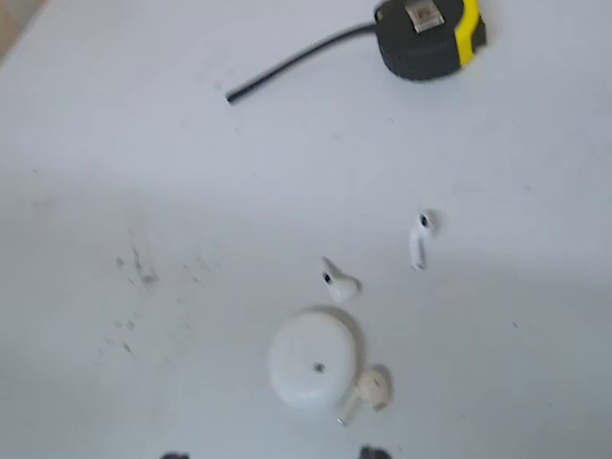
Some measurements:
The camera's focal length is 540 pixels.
Of the two, the spot at (145, 293) and the spot at (107, 36), which is closest to the camera? Answer in a sentence.
The spot at (145, 293) is nearer.
Of the two, the spot at (330, 403) and the spot at (457, 34), which is closest to the camera? Answer in a sentence.
The spot at (330, 403) is nearer.
Of the two, the spot at (422, 431) and the spot at (274, 144), which is closest to the camera? Answer in a sentence.
The spot at (422, 431) is nearer.
distance camera the spot at (209, 67)
Tell me briefly.
Estimated at 465 mm.
Distance between the spot at (209, 67) and the spot at (457, 34) please
Answer in a sentence.
My estimate is 217 mm.
Checking: how far is the spot at (330, 403) from the spot at (107, 36)? Tell me briefly.
428 mm
Measure the straight-line distance from the spot at (274, 144) to the spot at (422, 431). Answer in a sentence.
The distance is about 208 mm.
